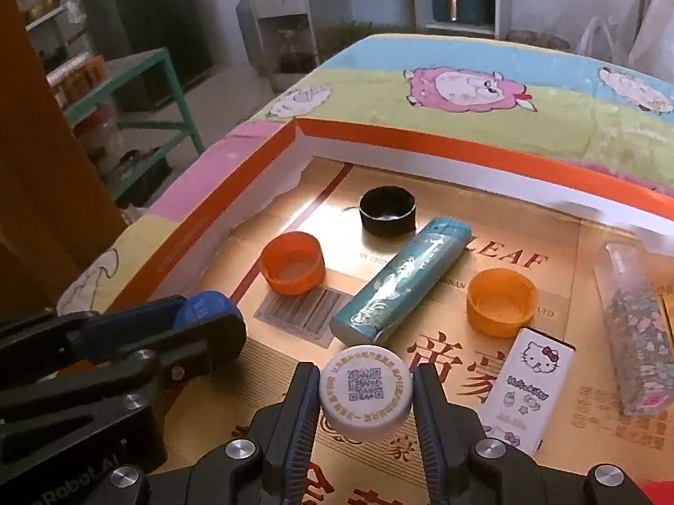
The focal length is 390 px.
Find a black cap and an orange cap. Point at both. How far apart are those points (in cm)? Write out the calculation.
Black cap: pixel (385, 208), depth ≈ 21.1 cm
Orange cap: pixel (293, 269), depth ≈ 18.6 cm
Gap across the image ≈ 5.6 cm
Depth gap = 21.1 − 18.6 = 2.5 cm
Straight-line distance = √(gap across the image² + depth gap²) = √(5.6² + 2.5²) = 6.1 cm
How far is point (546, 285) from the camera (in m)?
0.171
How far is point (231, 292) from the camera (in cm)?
18.7
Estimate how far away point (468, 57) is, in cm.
38.2
